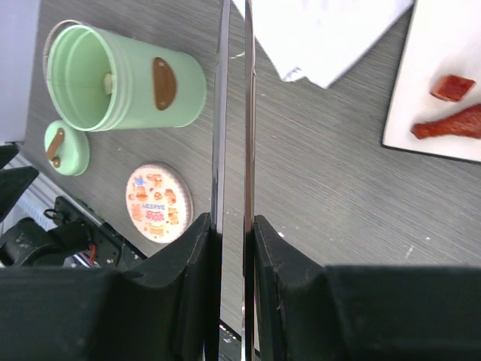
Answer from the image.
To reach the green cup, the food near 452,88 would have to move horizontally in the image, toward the left.
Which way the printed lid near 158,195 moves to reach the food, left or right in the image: right.
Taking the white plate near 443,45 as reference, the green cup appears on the left side in the photo.
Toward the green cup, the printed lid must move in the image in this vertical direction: up.
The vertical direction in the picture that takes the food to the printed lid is down.
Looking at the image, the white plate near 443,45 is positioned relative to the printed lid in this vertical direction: up.
